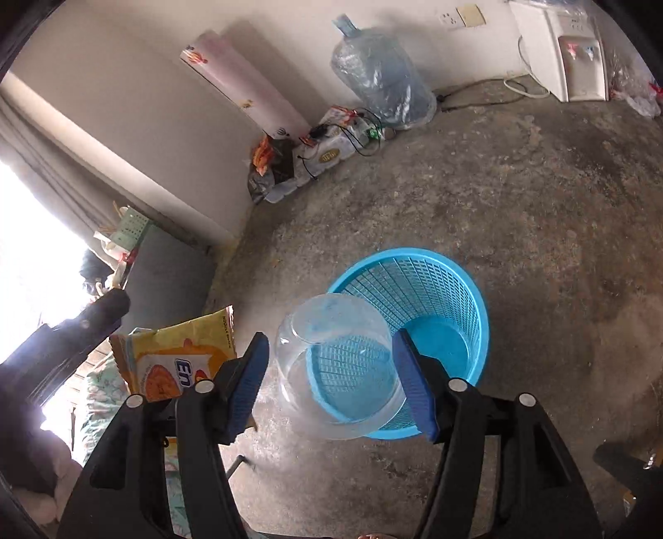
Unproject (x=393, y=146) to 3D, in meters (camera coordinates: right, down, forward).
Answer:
(0.228, -0.452, 0.803)

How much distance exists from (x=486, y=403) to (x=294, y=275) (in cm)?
75.5

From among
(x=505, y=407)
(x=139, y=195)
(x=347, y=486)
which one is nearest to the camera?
(x=505, y=407)

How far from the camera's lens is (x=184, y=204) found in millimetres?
973

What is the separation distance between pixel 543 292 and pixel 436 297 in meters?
0.23

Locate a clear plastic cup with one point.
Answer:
(335, 365)

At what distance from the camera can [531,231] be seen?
411 mm

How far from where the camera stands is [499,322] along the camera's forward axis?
1.288 feet

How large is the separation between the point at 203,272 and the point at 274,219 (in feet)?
1.48

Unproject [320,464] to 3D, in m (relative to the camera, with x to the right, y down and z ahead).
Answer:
(-0.018, 0.437, 0.467)

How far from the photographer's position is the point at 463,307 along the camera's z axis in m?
0.32

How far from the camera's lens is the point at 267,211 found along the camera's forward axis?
111.7cm

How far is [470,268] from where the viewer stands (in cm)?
47.6

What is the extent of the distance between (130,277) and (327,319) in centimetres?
109.4

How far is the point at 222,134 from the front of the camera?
1099mm

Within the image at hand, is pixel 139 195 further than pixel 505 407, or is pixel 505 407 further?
pixel 139 195

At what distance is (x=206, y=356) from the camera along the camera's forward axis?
0.14 m

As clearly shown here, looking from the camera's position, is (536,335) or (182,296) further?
(182,296)
